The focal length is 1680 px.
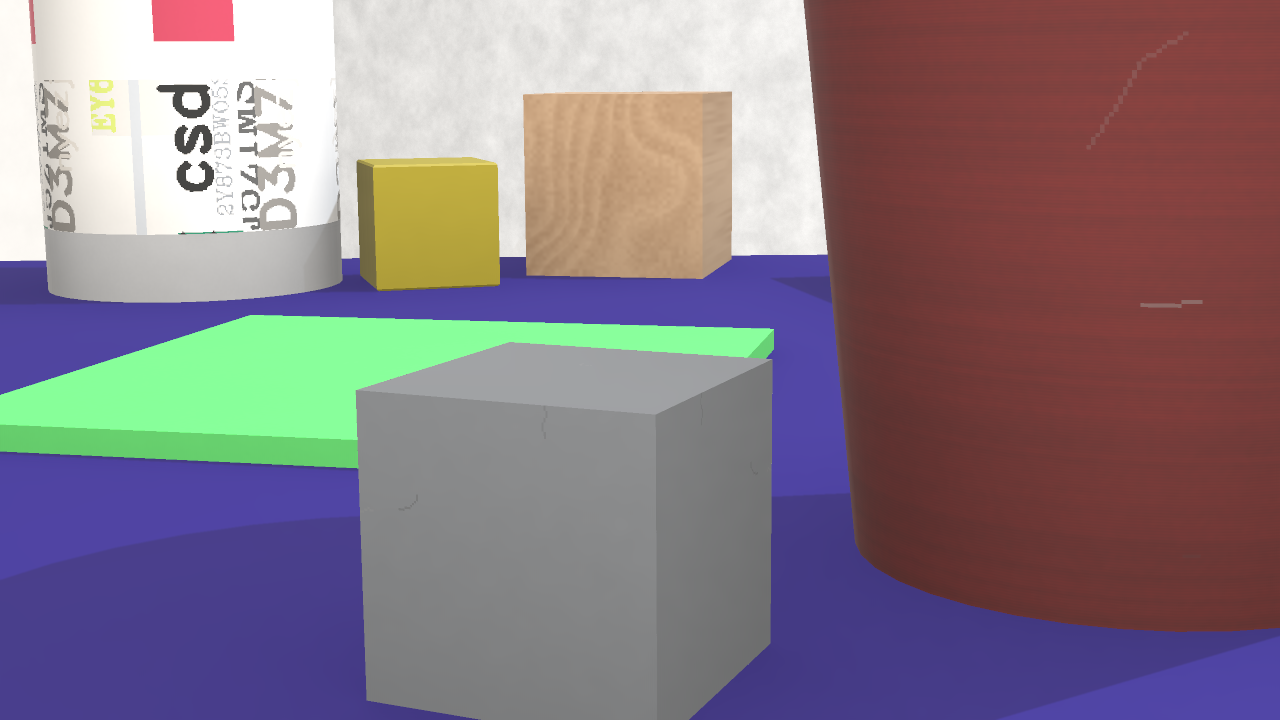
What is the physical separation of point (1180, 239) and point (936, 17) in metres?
0.028

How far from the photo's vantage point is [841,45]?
0.157 meters

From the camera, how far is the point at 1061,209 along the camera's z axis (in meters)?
0.142

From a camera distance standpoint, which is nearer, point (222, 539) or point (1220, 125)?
point (1220, 125)

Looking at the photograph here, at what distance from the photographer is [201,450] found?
217 mm

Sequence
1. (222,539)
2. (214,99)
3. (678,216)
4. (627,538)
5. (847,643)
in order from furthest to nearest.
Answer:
(678,216) → (214,99) → (222,539) → (847,643) → (627,538)

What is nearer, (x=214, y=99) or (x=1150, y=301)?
(x=1150, y=301)

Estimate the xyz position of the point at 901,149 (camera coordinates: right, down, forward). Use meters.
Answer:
(0.024, -0.019, 0.151)

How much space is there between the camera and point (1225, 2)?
134 mm

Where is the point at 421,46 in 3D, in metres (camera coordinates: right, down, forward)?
(-0.440, -0.632, 3.377)

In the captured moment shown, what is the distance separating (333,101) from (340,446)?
19.9 cm

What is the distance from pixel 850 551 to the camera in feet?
0.574

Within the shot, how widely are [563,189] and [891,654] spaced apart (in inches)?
10.90

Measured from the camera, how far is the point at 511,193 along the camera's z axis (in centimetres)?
328.8

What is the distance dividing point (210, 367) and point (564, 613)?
0.507 ft

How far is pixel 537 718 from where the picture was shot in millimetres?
128

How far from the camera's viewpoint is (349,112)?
3.526 m

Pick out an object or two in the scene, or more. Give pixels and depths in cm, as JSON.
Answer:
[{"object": "cube", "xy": [565, 532], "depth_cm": 12.4}]
